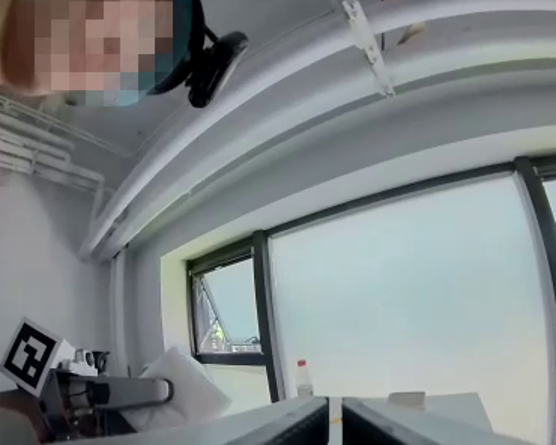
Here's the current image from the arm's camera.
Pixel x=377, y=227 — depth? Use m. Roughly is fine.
1.2 metres.
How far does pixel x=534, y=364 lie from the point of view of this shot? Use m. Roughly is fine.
0.5 metres.
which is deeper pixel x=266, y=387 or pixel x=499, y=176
Pixel x=266, y=387.
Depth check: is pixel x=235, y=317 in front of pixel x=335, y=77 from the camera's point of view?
Nope.
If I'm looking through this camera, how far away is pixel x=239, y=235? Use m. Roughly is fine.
1.7 metres.
